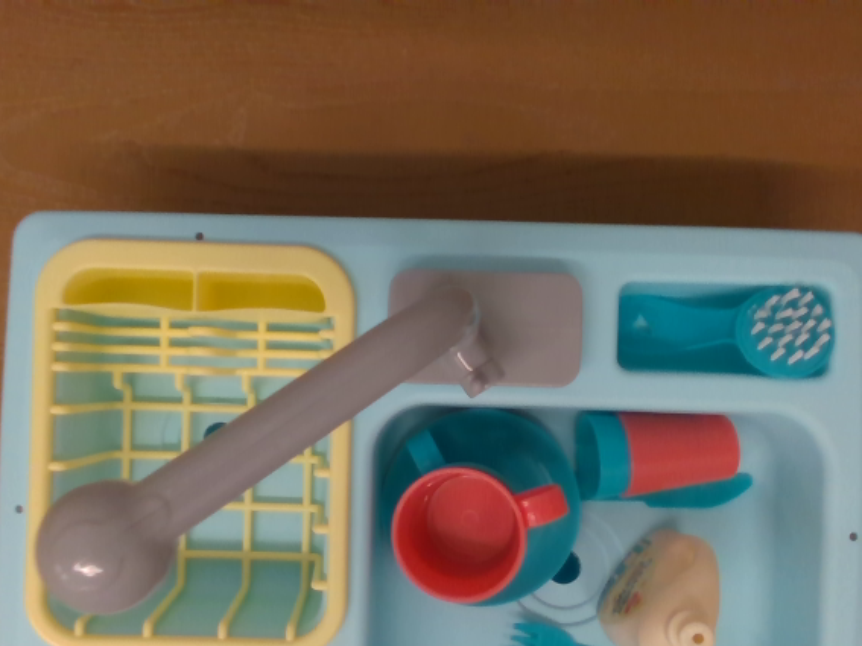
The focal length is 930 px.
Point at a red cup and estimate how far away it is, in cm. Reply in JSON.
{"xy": [461, 525], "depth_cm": 43.6}
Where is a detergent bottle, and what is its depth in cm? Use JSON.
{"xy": [660, 599], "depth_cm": 39.9}
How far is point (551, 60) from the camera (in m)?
0.507
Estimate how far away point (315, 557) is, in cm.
45.8
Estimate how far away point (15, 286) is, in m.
0.421
